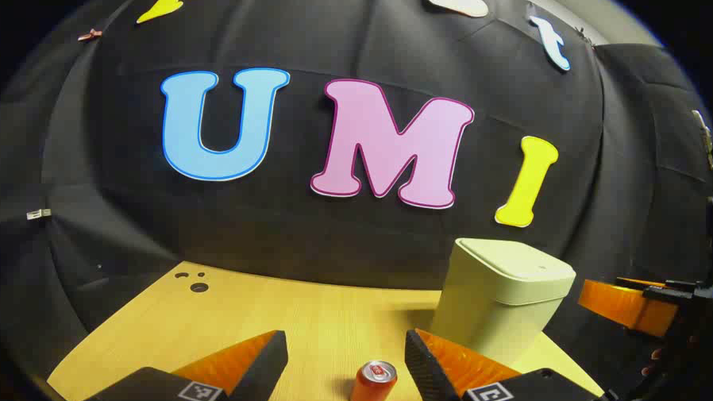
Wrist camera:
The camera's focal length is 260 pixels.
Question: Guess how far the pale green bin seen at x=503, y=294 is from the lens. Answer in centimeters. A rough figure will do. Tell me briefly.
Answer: The range from the camera to the pale green bin seen at x=503, y=294 is 29 centimeters.

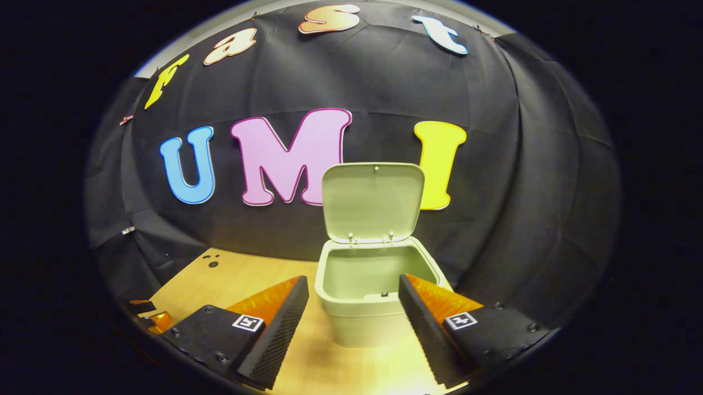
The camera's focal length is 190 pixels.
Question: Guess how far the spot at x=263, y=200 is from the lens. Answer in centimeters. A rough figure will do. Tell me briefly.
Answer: The range from the camera to the spot at x=263, y=200 is 52 centimeters.

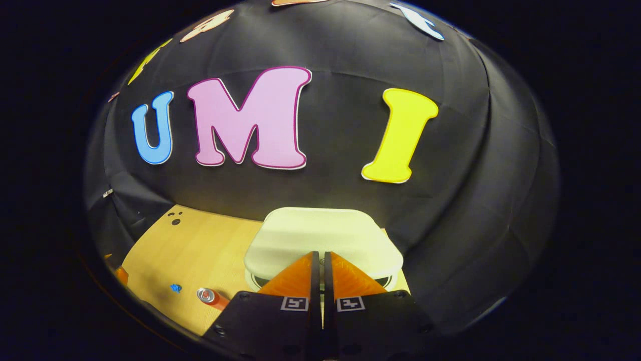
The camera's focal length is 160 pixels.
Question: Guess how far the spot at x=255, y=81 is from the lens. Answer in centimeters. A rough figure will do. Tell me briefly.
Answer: The range from the camera to the spot at x=255, y=81 is 27 centimeters.

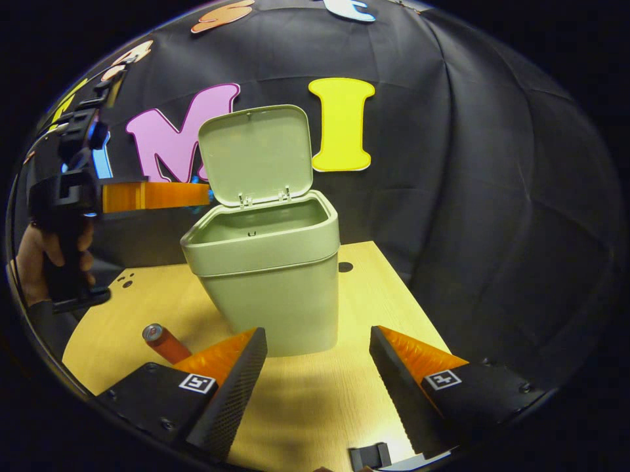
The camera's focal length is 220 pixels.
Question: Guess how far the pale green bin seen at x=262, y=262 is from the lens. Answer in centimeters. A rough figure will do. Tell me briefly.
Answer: The range from the camera to the pale green bin seen at x=262, y=262 is 23 centimeters.

